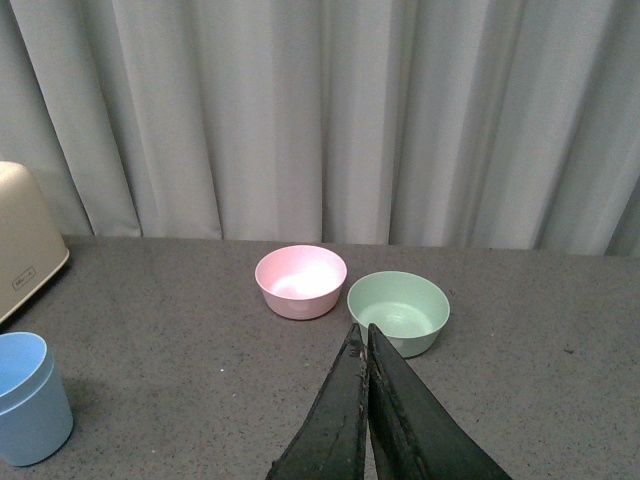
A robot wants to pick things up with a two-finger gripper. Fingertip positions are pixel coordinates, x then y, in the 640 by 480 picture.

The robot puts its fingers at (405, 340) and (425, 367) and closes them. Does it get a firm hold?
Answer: Yes

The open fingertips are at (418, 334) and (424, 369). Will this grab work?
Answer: Yes

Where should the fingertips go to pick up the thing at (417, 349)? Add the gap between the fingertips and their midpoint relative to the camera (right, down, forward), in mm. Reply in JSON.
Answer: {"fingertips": [[402, 335], [434, 371]], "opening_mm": 59, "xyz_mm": [106, 118, 434]}

